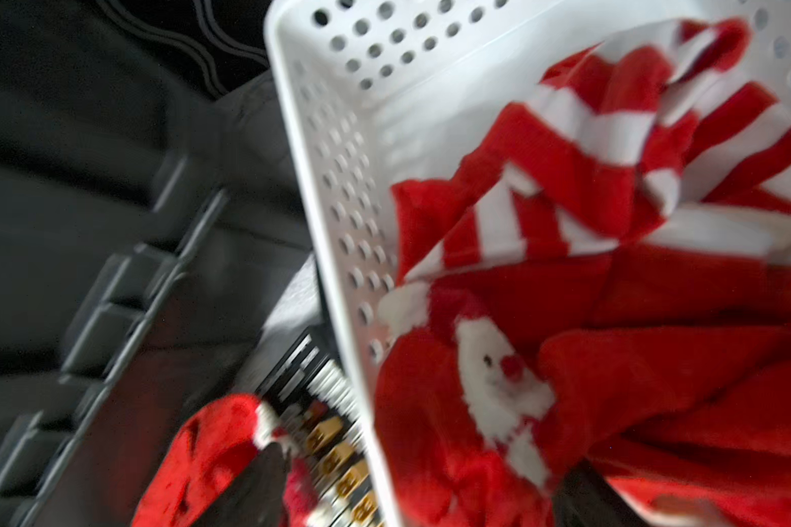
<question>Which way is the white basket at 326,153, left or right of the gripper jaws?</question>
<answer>Left</answer>
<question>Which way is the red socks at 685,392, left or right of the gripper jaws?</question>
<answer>Right</answer>
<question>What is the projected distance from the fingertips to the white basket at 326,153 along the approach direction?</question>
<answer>10 cm</answer>
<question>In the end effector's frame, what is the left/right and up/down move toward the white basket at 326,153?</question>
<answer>Left by 5 cm and up by 6 cm</answer>
